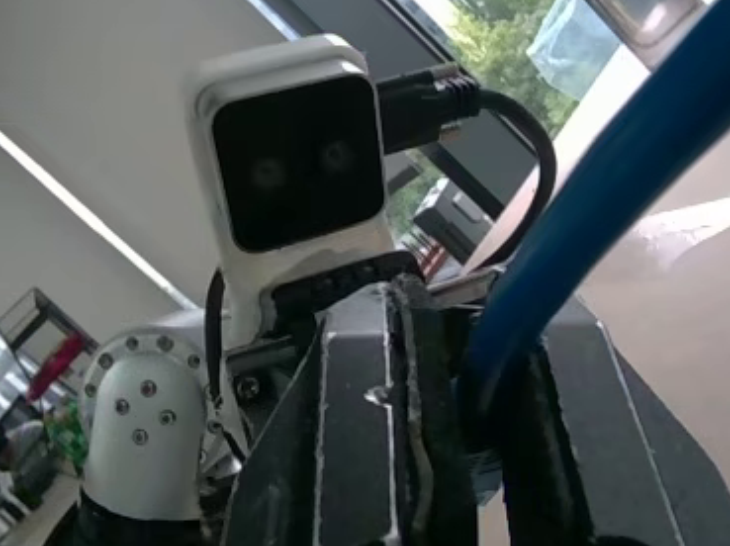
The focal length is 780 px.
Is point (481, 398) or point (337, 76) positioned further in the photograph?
point (337, 76)

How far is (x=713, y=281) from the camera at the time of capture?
1.314 ft

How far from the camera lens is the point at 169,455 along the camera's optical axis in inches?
11.14

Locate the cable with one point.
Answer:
[691, 123]

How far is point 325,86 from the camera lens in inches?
7.44

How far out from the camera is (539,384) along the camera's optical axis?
71mm

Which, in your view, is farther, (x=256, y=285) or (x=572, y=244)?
(x=256, y=285)

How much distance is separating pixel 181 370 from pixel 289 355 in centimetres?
10.5

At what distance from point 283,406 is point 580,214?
0.105ft

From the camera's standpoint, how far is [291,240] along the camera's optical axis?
0.670 feet

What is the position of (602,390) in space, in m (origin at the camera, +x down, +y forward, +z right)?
(0.010, 0.070, 0.021)

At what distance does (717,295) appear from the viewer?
391mm

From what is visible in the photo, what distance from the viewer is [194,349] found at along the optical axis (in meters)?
0.280

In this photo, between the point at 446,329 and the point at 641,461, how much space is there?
2.6cm

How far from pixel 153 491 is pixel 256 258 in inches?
4.87

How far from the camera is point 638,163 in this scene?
0.054 meters

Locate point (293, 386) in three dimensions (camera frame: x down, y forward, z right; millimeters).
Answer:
(11, 74, -7)

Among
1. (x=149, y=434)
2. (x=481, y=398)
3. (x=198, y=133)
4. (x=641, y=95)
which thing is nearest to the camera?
(x=641, y=95)
